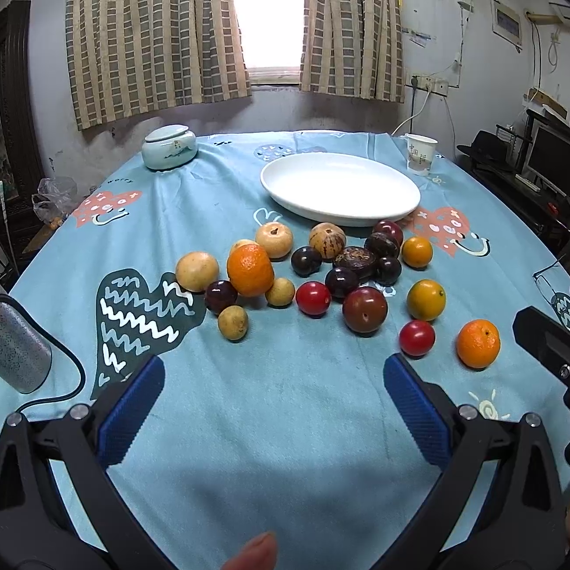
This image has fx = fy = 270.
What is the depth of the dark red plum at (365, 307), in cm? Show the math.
True size ≈ 4.1 cm
Edges: (350, 329), (378, 290)
Size in pixels = √((378 - 350)² + (329 - 290)²) = 48 px
Depth = focal length × true size / size in pixels = 270 × 4.1 / 48 = 23.1 cm
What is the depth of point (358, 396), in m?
0.183
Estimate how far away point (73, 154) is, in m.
1.060
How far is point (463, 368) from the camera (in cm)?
18.8
